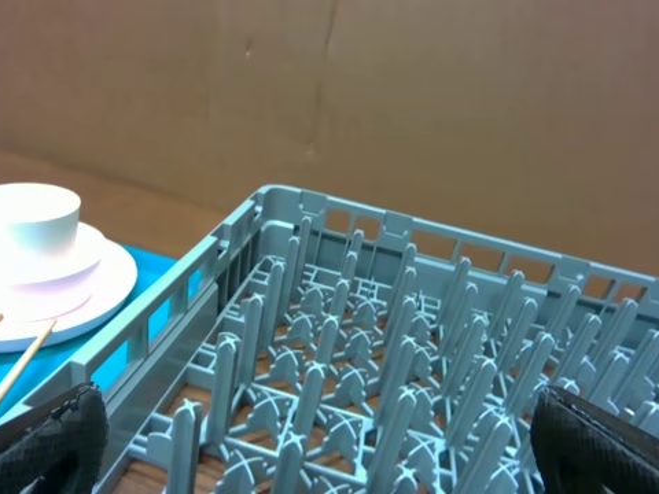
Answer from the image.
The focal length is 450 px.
On which side, left or right, of the fingers is the white bowl @ (x=26, y=213)? -> The answer is left.
How far should I advance the hand so its fingertips are level with the white bowl @ (x=26, y=213)? -> Around 24.6 cm to go.
